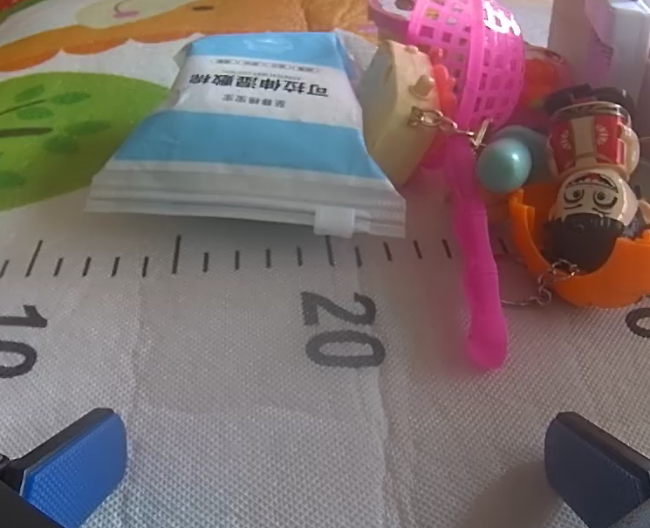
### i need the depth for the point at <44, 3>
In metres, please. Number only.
0.557

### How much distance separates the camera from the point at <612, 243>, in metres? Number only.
0.174

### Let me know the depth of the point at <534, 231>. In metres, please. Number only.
0.192

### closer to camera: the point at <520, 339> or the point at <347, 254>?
point at <520, 339>

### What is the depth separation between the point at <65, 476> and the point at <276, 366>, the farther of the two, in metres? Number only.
0.068

